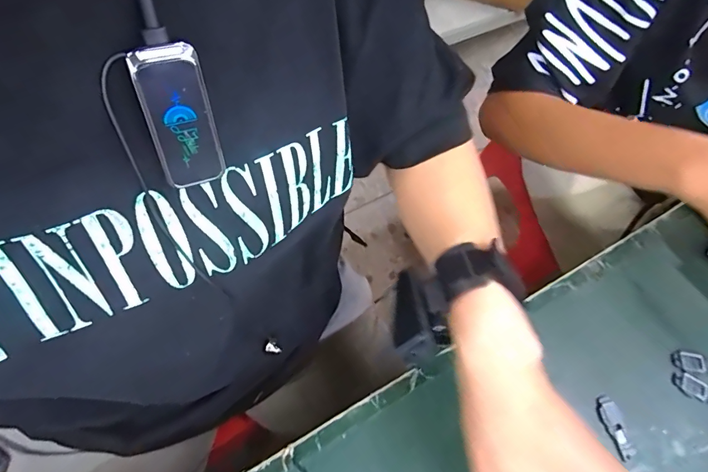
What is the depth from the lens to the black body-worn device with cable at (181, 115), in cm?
18.5
